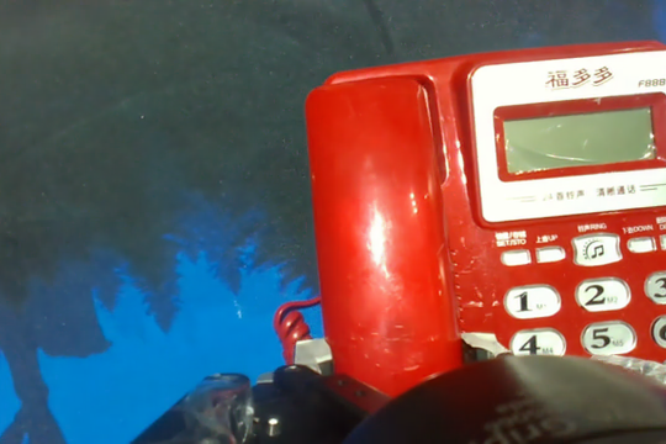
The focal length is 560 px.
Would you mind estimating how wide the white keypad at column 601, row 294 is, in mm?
14 millimetres
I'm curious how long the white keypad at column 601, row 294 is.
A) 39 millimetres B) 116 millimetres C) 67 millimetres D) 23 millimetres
D
